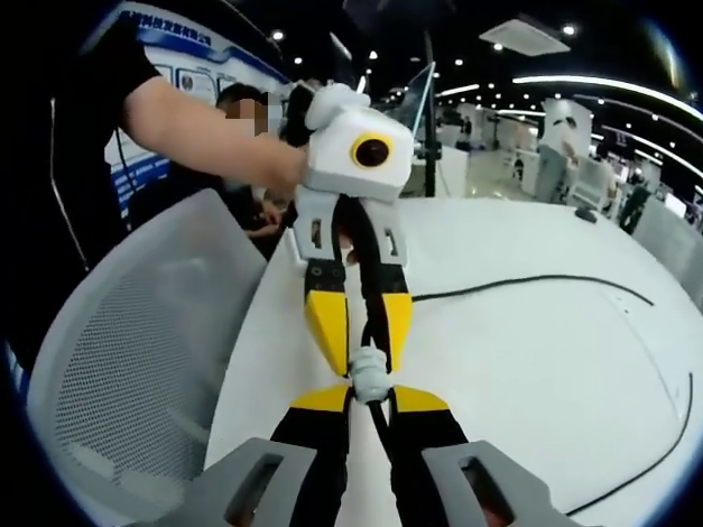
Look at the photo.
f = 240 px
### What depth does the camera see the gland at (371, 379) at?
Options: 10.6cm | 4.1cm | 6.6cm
10.6cm

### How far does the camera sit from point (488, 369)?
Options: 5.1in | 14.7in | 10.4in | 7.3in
7.3in

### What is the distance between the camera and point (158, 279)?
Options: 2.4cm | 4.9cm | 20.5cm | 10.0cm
20.5cm

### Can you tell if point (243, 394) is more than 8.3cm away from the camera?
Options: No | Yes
Yes

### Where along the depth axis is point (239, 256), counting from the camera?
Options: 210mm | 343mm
343mm

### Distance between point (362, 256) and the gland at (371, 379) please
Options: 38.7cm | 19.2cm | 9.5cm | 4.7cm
9.5cm

